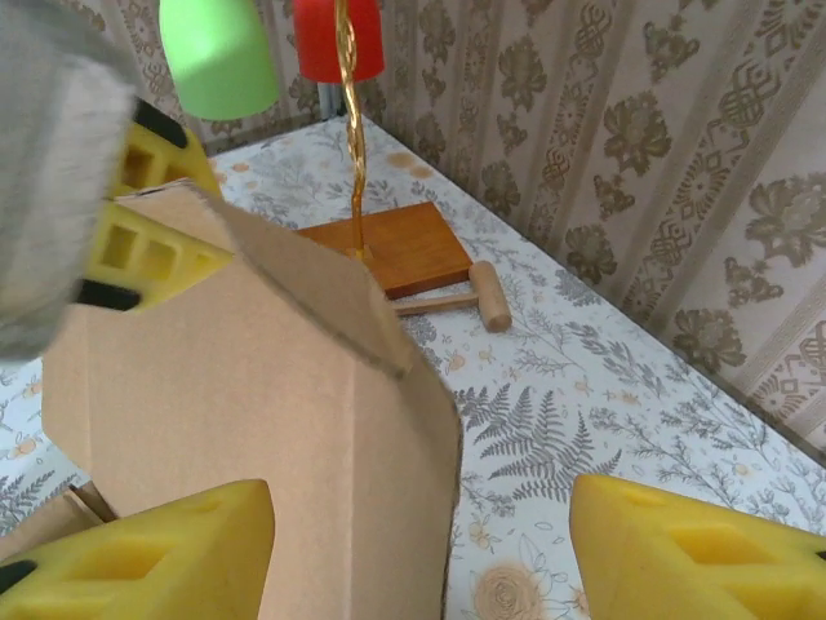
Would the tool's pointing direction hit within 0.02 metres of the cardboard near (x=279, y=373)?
no
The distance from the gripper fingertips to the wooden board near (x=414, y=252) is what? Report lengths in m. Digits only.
0.448
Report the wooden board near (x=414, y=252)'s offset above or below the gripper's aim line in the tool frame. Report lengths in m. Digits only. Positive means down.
0.099
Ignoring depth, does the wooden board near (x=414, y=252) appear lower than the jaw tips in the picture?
no
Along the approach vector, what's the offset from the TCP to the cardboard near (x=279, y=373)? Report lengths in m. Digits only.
0.075
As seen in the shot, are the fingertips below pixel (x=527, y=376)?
yes
